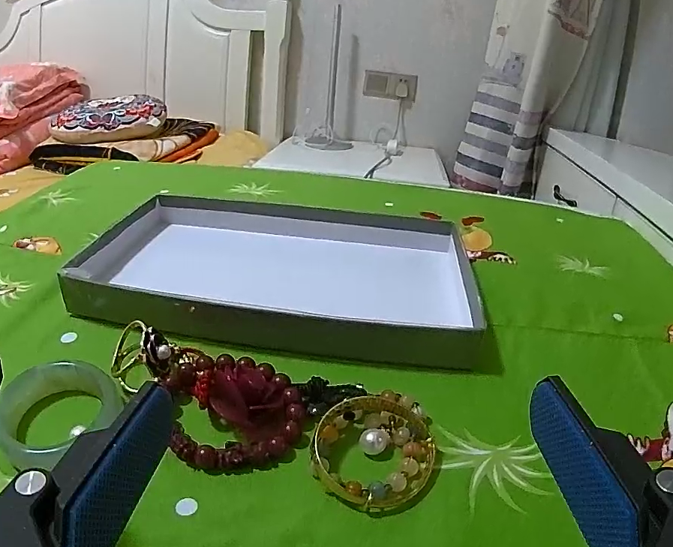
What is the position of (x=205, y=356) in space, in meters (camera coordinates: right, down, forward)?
(-0.076, 0.048, 0.259)

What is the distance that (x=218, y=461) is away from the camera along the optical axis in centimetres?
20.4

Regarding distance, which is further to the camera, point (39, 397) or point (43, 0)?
point (43, 0)

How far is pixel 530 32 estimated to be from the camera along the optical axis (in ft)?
3.27

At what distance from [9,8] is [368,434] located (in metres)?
2.26

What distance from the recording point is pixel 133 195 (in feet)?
1.71

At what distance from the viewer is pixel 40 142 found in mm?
1223

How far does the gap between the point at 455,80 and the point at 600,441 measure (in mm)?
1509

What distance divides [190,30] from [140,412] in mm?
1616

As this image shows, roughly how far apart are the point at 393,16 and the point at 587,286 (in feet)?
4.11

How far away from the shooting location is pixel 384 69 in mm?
1407

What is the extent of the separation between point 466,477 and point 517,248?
0.30m

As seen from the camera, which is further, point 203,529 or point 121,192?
point 121,192

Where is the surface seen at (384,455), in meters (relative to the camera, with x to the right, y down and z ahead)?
(0.024, 0.092, 0.222)

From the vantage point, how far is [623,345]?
30.5 centimetres

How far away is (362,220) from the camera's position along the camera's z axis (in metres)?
0.42

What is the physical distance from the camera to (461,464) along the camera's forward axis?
217 millimetres

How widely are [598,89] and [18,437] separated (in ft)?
3.81

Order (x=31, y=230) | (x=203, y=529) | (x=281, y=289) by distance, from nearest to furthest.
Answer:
(x=203, y=529) < (x=281, y=289) < (x=31, y=230)

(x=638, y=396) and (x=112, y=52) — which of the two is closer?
(x=638, y=396)

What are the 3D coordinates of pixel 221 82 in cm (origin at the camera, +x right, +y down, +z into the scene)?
(-39.6, -64.6, 145.5)

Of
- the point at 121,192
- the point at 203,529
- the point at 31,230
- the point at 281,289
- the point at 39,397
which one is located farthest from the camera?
the point at 121,192

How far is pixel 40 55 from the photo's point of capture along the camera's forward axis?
1458 millimetres
